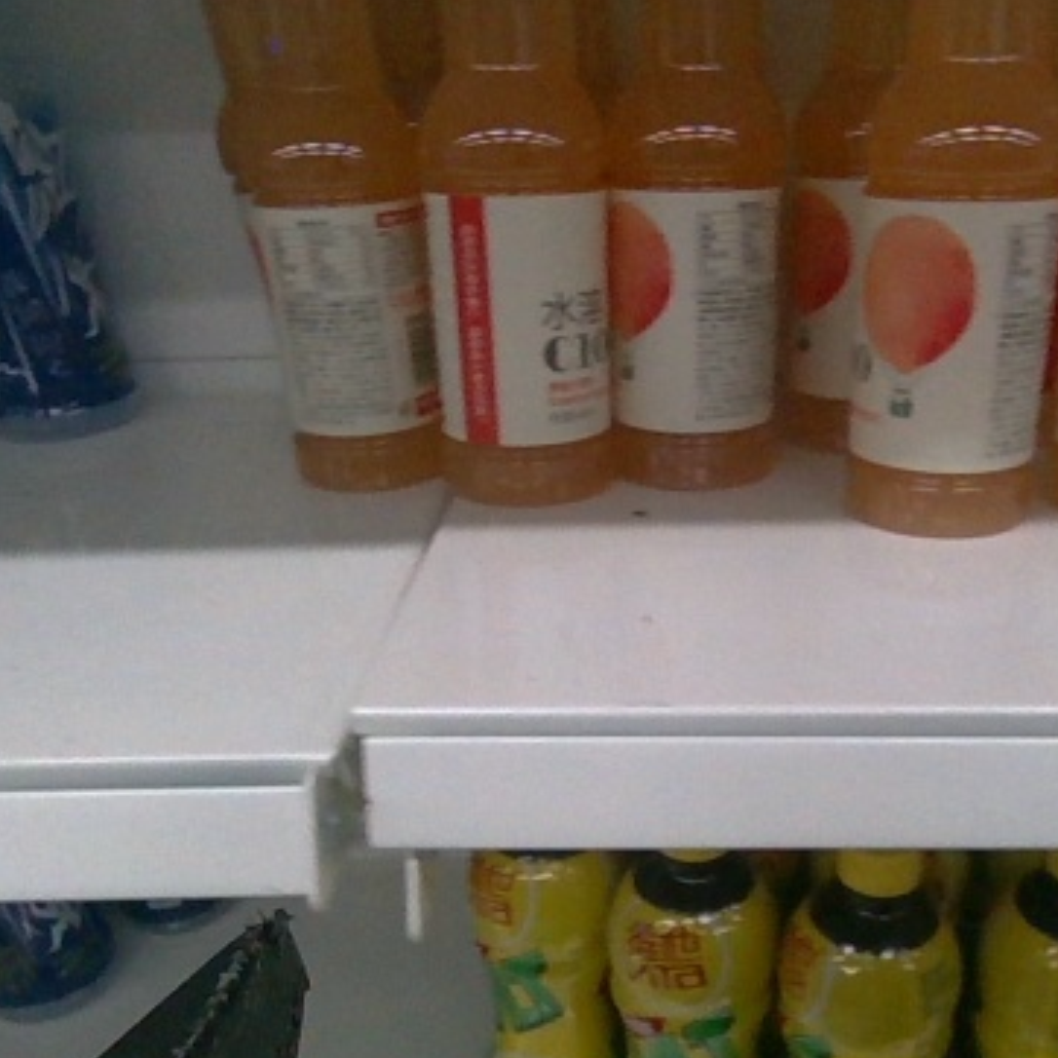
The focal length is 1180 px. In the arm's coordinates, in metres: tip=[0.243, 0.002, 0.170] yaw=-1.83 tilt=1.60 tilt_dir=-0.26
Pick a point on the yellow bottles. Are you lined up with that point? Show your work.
Yellow bottles: pixel (851, 1030)
Going straight down, the gripper lands: below the image
Offset right in the image ≈ 0.054 m
Offset up in the image ≈ 0.234 m
Image right, in the arm's axes = (cos(yaw), sin(yaw)) = (cos(-1.83), sin(-1.83)) = (-0.256, -0.967)
Image up, in the arm's axes = (-sin(yaw), cos(yaw)) = (0.967, -0.256)
Move = offset right × image right + offset up × image up = 0.054 × (-0.256, -0.967) + 0.234 × (0.967, -0.256) = (0.212, -0.112) m
New position = tip + move = (0.243, 0.002) + (0.212, -0.112) = (0.455, -0.110) m
Length of the move = √(0.212² + (-0.112)²) = 0.240 m
Lined up (within 0.02 m)? 0.240 ≥ 0.02, so no
